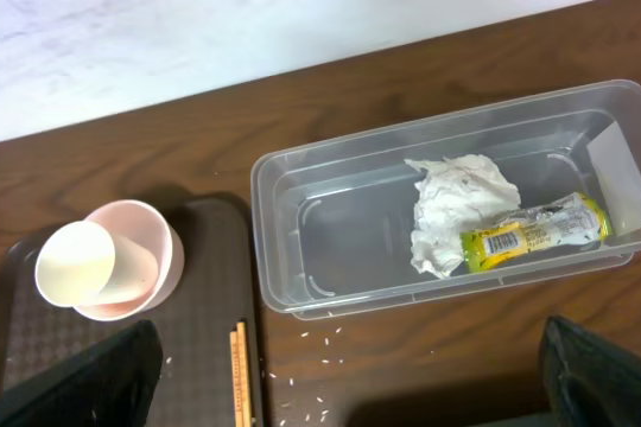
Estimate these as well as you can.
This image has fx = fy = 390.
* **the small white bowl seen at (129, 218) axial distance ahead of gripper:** 29 cm
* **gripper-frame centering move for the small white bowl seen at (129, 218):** left: 22 cm; down: 10 cm
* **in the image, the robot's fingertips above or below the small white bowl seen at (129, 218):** below
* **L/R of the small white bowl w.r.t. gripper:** left
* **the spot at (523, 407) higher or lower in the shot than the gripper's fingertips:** lower
